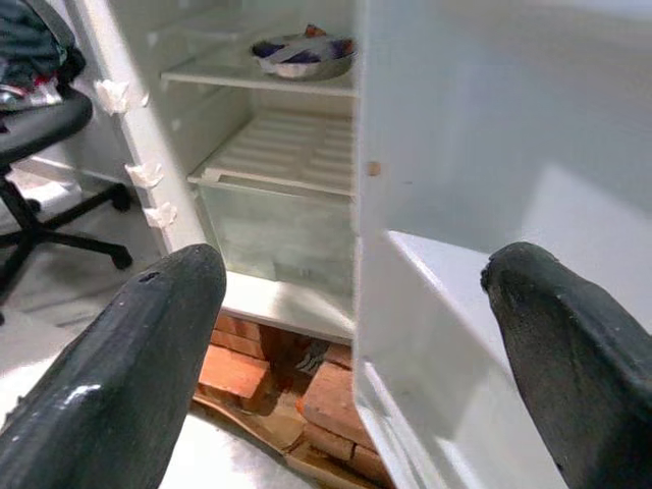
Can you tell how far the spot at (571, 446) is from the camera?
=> 7.0 centimetres.
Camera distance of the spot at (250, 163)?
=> 68.5 centimetres.
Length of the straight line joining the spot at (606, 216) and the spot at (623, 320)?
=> 20.2 centimetres.
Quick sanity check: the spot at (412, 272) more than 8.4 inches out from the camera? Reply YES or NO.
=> YES.
